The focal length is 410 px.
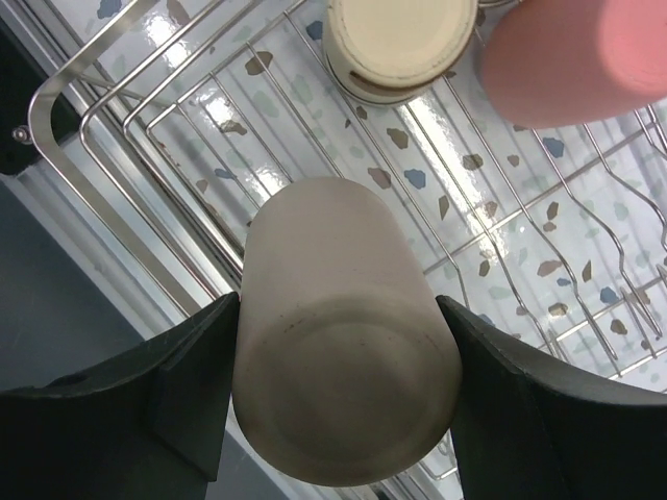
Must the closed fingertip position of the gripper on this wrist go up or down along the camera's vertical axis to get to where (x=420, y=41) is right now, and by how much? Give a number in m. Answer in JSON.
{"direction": "up", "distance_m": 0.110}

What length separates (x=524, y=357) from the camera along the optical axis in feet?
0.29

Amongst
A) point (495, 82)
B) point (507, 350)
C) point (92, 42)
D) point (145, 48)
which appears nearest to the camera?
point (507, 350)

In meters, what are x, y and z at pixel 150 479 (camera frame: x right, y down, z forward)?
(-0.037, 0.043, 0.079)

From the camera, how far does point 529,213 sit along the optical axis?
1.025 ft

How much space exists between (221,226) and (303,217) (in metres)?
0.18

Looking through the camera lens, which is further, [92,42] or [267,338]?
[92,42]

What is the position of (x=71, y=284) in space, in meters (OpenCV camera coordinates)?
(-0.215, 0.023, 0.323)

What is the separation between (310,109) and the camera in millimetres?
288

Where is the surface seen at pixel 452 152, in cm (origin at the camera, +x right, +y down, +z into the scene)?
(8.1, -7.5, 29.8)

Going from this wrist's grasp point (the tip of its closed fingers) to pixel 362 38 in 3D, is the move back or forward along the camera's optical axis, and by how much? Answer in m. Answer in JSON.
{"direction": "forward", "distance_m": 0.025}

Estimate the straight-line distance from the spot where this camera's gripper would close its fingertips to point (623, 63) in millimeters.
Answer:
144

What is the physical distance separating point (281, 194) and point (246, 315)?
0.07m

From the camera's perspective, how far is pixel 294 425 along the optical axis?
106 mm

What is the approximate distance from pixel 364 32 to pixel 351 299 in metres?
0.13

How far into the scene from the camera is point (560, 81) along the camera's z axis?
0.607ft

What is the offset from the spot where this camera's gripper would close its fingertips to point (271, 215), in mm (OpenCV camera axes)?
(-26, -34, 13)

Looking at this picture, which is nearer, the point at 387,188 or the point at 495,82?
the point at 495,82

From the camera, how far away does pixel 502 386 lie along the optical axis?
0.282ft

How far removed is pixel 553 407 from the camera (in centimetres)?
6.5

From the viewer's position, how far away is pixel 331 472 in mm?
111

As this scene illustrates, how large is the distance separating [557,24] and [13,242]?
0.38 metres

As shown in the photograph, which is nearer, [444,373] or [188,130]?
[444,373]

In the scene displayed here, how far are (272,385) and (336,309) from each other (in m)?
0.03

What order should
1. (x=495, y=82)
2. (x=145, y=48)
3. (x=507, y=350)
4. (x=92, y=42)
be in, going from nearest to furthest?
(x=507, y=350), (x=92, y=42), (x=495, y=82), (x=145, y=48)

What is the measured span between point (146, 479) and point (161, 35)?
28.5 cm

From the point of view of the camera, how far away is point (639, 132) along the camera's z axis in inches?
11.61
